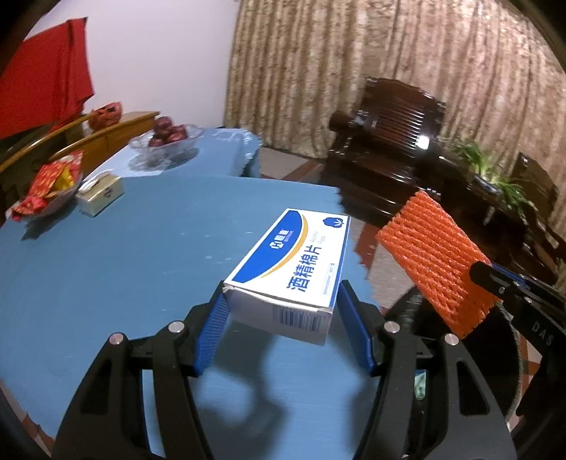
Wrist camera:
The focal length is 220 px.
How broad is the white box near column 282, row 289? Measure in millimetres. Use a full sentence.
The span of the white box near column 282, row 289 from edge to edge is 53 mm.
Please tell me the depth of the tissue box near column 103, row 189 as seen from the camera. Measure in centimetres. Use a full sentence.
From the lens, the tissue box near column 103, row 189 is about 38.4 cm away.
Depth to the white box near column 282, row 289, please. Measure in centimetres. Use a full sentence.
Seen from the camera, the white box near column 282, row 289 lies at a depth of 10.0 cm.
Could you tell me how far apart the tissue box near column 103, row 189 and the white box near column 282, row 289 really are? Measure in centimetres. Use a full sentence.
A string stretched from the tissue box near column 103, row 189 to the white box near column 282, row 289 would measure 54.1 cm.
